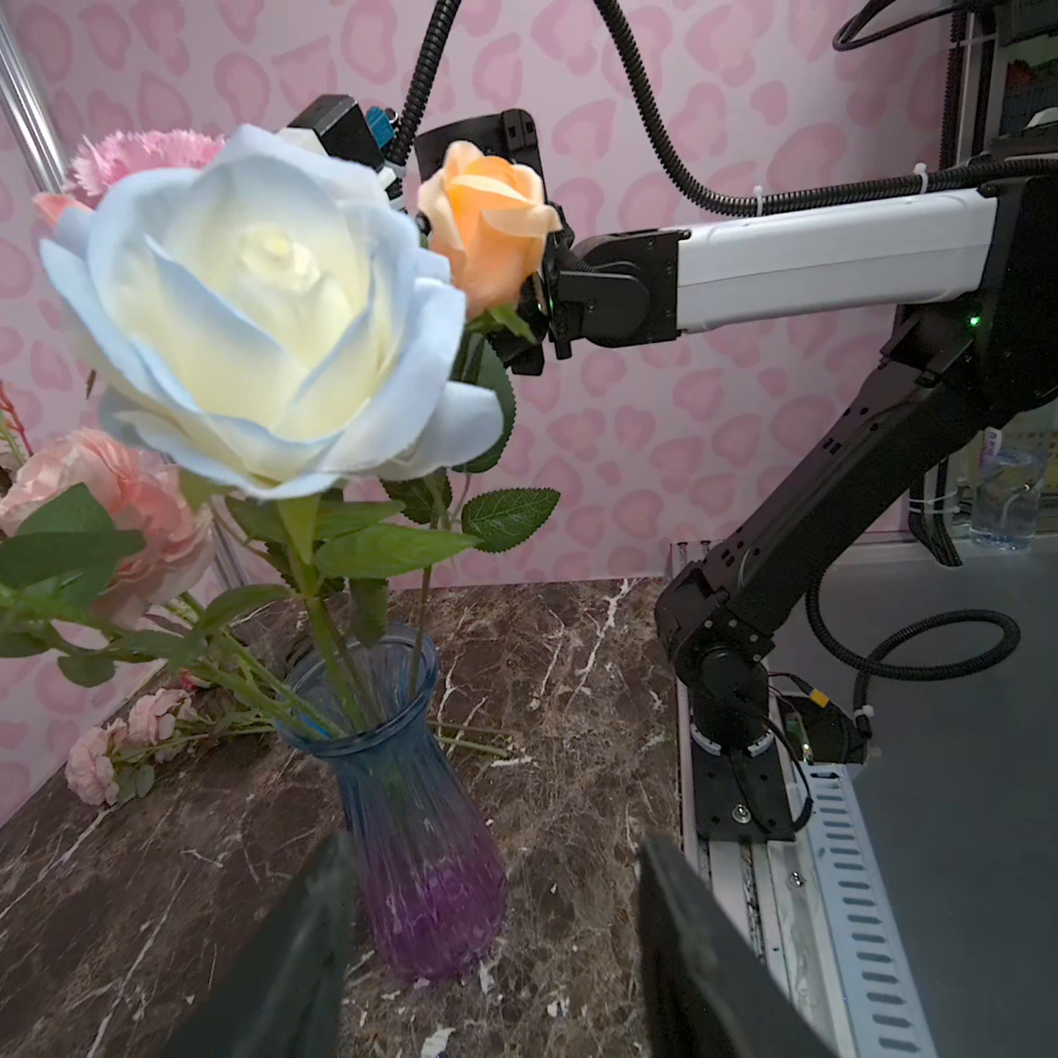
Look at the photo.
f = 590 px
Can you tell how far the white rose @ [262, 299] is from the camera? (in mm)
Approximately 107 mm.

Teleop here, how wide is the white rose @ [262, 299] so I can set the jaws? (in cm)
Approximately 6.6 cm.

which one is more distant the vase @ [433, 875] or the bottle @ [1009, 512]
The bottle.

